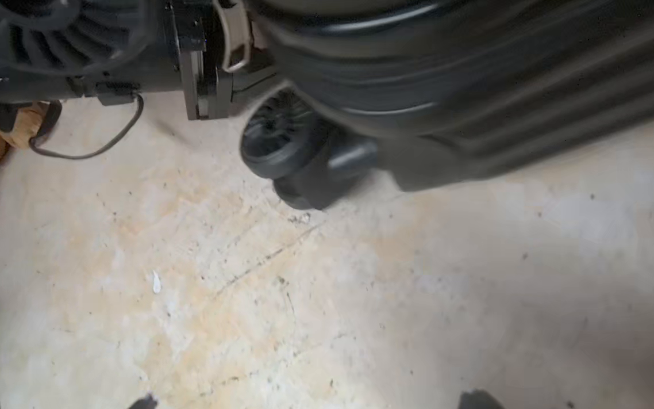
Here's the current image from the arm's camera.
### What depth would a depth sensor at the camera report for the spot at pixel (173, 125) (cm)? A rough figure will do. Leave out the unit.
32

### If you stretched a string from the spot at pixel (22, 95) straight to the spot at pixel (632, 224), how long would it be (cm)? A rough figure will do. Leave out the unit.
30

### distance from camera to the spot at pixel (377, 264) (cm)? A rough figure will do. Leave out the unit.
20

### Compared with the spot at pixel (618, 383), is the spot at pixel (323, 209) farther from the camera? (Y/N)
Y

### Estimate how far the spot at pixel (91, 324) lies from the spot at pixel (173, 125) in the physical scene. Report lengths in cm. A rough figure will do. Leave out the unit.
16

